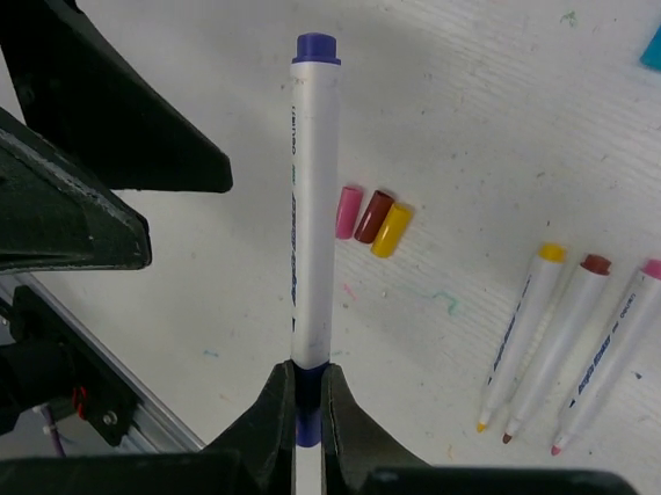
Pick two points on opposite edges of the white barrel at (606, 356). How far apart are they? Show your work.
True size ≈ 1.5 cm
Opposite edges: (595, 350), (623, 366)
Apparent size = √((623 - 595)² + (366 - 350)²) = 32 px
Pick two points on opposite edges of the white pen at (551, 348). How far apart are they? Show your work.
True size ≈ 1.4 cm
Opposite edges: (540, 343), (566, 356)
Apparent size = √((566 - 540)² + (356 - 343)²) = 29 px
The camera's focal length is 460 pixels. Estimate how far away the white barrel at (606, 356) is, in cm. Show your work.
Distance = focal length × true size / apparent size = 460 × 1.5 / 32 = 21.6 cm
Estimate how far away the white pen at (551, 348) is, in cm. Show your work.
Distance = focal length × true size / apparent size = 460 × 1.4 / 29 = 22.2 cm
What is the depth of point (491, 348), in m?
0.252
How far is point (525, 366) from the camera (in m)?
0.237
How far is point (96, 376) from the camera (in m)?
0.438
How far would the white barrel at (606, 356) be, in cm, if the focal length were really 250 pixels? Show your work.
Distance = focal length × true size / apparent size = 250 × 1.5 / 32 = 11.7 cm
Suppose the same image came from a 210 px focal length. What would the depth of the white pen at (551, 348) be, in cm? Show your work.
Distance = focal length × true size / apparent size = 210 × 1.4 / 29 = 10.1 cm
